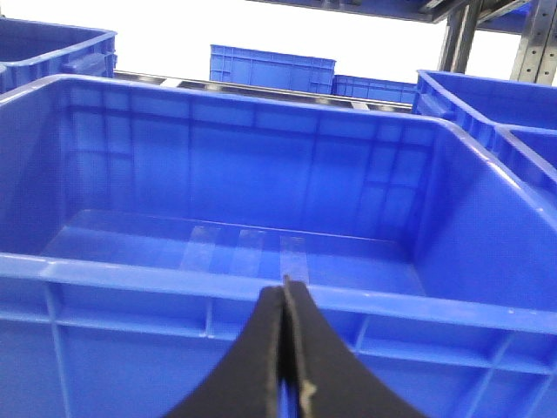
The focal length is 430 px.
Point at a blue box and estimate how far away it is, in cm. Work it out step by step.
Position in the image: (252, 67)
Edges: (210, 62), (332, 77)
Apparent size = √((332 - 210)² + (77 - 62)²) = 123 px
Actual size ≈ 41.9 cm
Depth = focal length · actual size / apparent size = 430 · 41.9 / 123 = 146.5 cm
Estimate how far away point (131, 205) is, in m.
0.517
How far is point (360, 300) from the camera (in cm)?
18.8
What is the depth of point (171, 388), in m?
0.217
